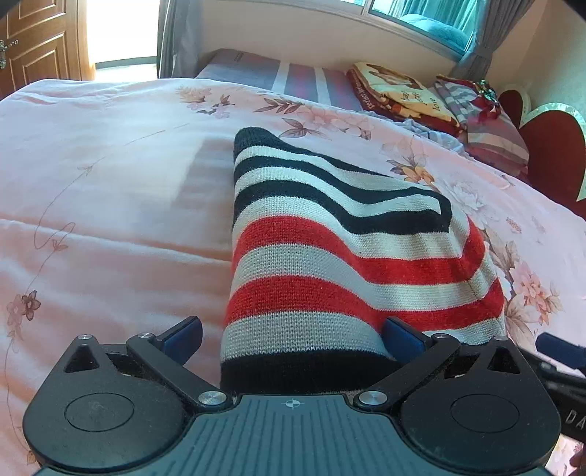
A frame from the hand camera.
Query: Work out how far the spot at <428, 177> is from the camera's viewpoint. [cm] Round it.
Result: It's roughly 32 cm from the lens.
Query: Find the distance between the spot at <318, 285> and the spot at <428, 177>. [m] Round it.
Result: I get 0.29 m.
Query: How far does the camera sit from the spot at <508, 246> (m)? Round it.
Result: It's about 0.29 m away.
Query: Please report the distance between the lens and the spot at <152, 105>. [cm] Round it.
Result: Roughly 29 cm from the viewpoint.
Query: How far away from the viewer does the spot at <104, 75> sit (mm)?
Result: Somewhere near 1806 mm.
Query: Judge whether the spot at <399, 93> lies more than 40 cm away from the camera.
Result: Yep.
